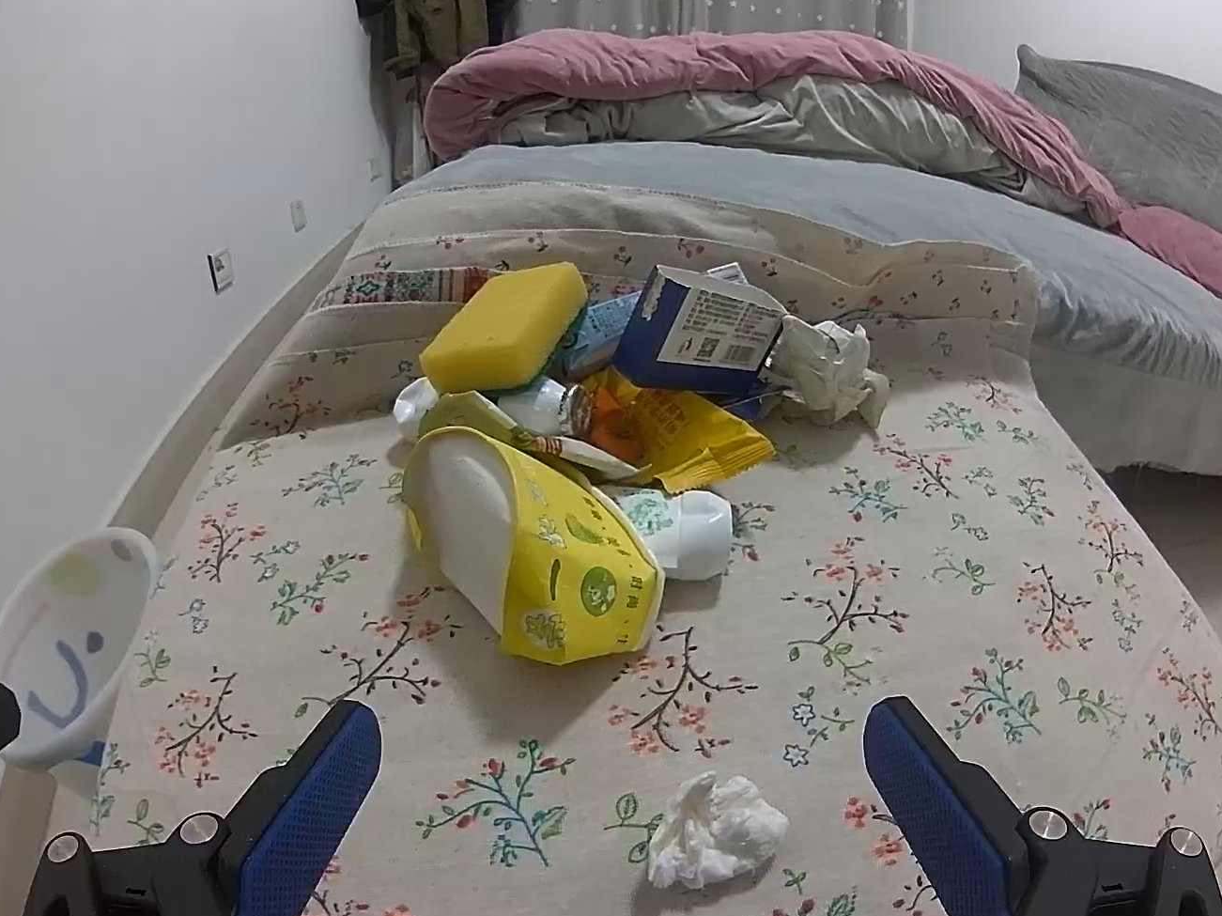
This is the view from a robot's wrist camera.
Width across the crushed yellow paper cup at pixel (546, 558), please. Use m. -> Probably around 0.07 metres.
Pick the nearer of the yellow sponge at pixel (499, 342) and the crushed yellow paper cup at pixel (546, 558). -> The nearer one is the crushed yellow paper cup.
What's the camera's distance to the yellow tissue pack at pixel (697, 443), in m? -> Estimated at 0.28 metres.
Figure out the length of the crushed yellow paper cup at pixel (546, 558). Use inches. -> 4 inches, roughly.
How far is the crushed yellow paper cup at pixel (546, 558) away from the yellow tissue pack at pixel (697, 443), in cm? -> ~12 centimetres
